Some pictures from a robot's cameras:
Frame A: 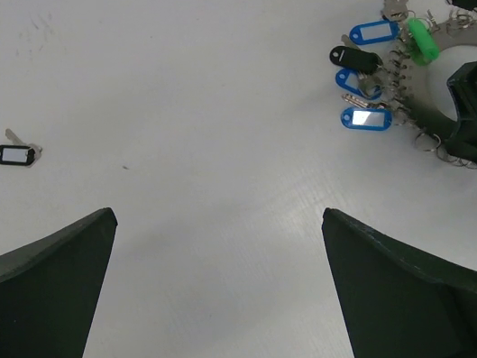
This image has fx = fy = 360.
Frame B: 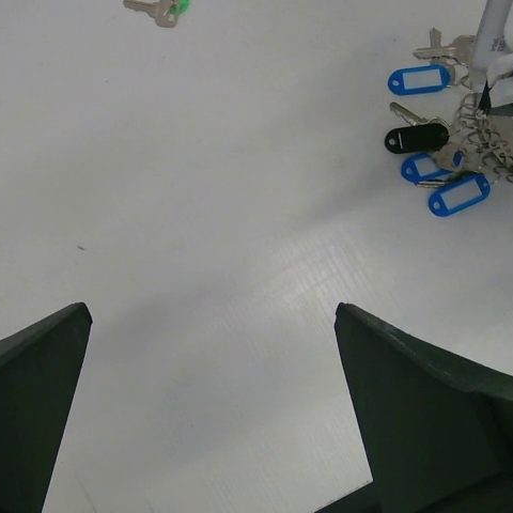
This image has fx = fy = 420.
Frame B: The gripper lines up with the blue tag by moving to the right.
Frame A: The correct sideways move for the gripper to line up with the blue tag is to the right.
